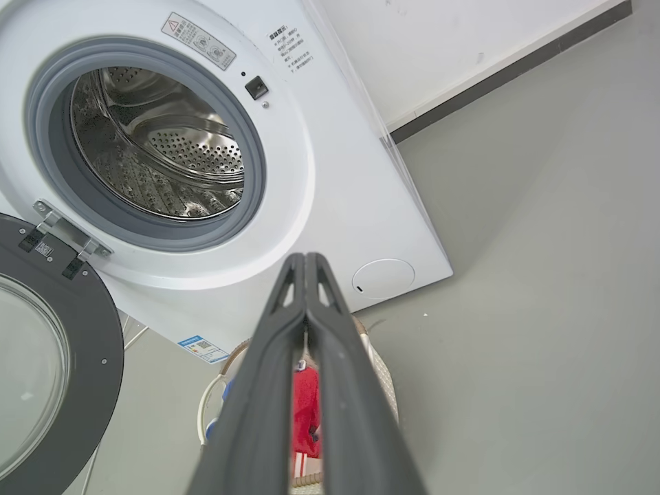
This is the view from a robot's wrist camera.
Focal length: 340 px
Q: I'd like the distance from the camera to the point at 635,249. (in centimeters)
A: 55.2 cm.
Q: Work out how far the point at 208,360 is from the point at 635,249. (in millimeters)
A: 869 mm.
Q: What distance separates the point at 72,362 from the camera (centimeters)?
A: 49.7 cm.
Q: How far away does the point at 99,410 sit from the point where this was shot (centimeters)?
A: 52.1 cm.
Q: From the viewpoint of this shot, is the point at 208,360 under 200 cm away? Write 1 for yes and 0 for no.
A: 1
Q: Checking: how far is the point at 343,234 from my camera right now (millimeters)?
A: 563 mm.
